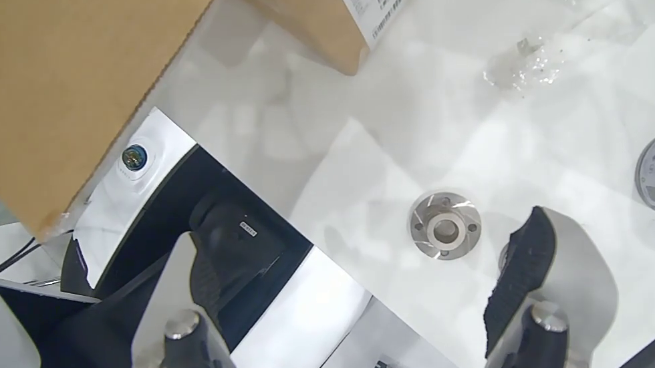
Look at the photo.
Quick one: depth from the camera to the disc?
around 25.2 cm

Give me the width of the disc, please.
around 6.0 cm

